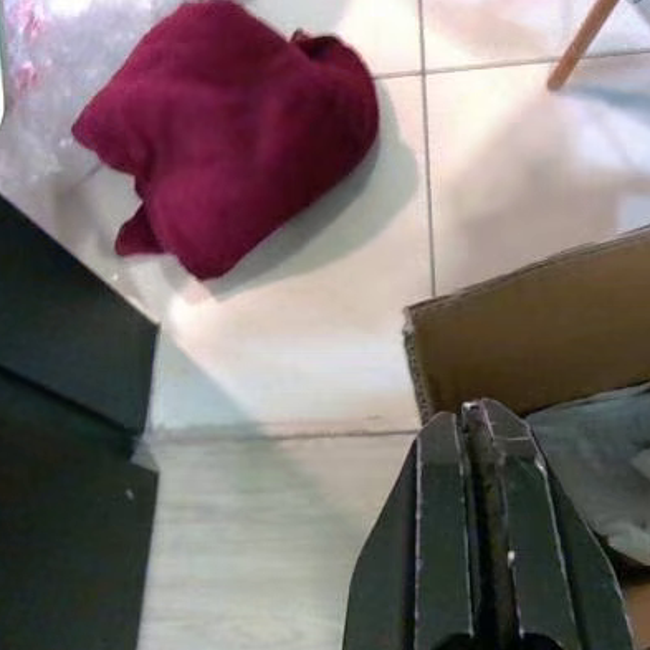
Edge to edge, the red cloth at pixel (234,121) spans 31.6 cm.
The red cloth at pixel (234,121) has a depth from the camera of 72.4 cm.
